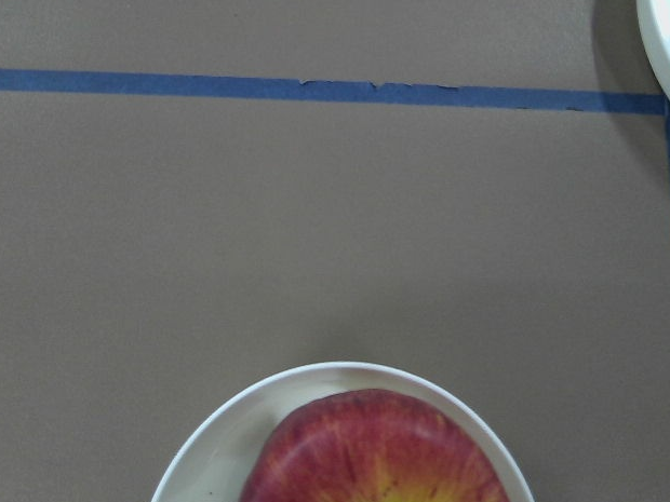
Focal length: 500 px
Input: So is pixel <159, 324> further from the camera than 9 centimeters, would you say? Return a boolean.
Output: True
Input: How far is pixel <67, 321> from me, looking through this camera?
Output: Around 20 centimeters.
Input: Note to self: check how much farther pixel <300, 62> is from the camera than pixel <294, 464>.
Output: Around 8 centimeters.
Input: Along the optical axis, what's the offset from pixel <300, 455> to pixel <548, 317>?
Output: Around 6 centimeters.
Input: Camera distance of pixel <287, 221>?
Output: Around 21 centimeters.
